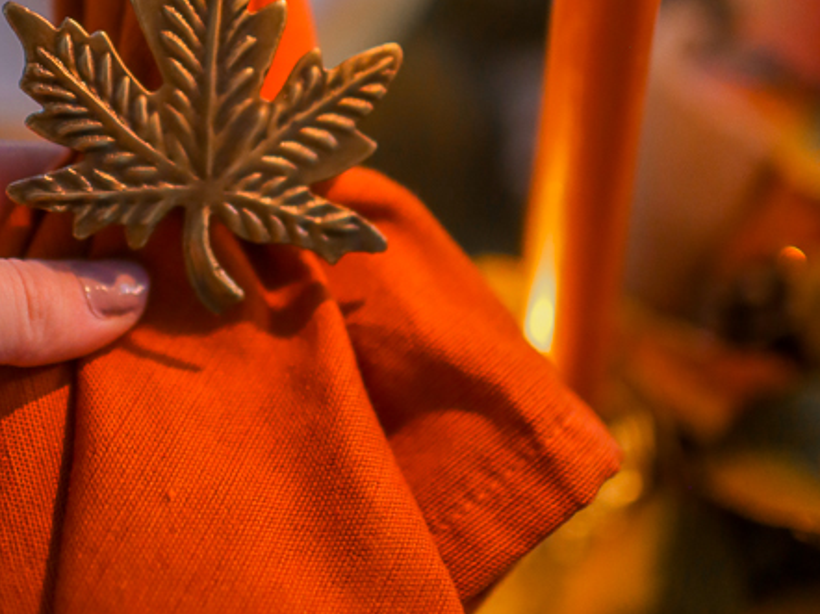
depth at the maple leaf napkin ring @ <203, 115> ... 0.31 metres
